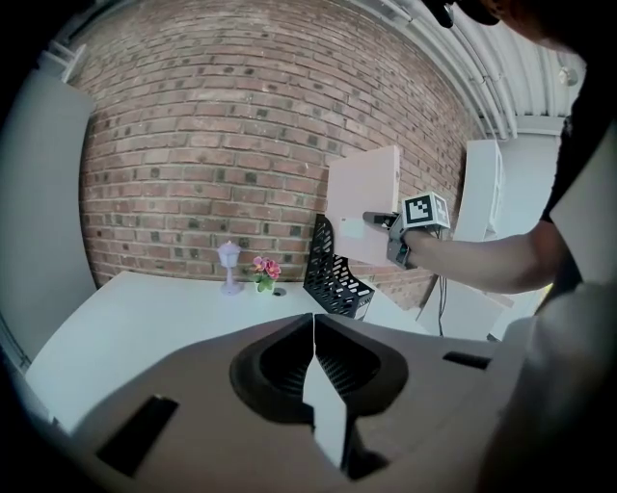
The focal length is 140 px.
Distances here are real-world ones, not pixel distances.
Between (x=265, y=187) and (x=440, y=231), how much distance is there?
20.23 inches

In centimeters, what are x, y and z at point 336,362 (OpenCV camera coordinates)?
(1.6, 7.2, 7.4)

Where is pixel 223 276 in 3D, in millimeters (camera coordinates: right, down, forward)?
(-346, 126, 524)

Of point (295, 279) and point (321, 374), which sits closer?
point (321, 374)

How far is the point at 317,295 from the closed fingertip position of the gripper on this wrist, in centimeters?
42.4

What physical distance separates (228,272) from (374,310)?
561mm

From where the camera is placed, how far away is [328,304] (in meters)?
0.47

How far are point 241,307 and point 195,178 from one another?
458mm

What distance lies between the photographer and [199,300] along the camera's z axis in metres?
0.40

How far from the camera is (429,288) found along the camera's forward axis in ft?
3.67

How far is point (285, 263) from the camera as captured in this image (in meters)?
0.59

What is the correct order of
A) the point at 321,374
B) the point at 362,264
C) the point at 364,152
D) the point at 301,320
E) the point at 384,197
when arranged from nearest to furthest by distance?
the point at 301,320, the point at 321,374, the point at 384,197, the point at 364,152, the point at 362,264

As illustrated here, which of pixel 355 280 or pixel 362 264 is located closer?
pixel 355 280

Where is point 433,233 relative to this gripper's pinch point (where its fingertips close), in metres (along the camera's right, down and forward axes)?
(0.244, -0.078, 0.135)

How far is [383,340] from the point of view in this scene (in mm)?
59

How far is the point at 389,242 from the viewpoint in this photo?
308 mm

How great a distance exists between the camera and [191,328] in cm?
29.7

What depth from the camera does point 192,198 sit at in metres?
0.41

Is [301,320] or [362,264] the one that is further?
[362,264]

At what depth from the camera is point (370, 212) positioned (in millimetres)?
350

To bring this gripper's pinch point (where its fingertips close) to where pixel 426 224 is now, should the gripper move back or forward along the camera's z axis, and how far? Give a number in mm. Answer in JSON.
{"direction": "forward", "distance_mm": 114}

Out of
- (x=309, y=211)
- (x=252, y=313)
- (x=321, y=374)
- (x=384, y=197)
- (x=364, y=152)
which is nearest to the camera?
(x=321, y=374)

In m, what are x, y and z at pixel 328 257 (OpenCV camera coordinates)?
(0.062, 0.042, 0.490)

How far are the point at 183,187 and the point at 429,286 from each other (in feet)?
5.89

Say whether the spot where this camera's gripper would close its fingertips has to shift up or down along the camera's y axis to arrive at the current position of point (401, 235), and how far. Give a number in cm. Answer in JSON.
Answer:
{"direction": "up", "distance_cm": 7.4}

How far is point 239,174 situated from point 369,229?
1.468 ft

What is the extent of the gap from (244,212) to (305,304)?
0.39 metres
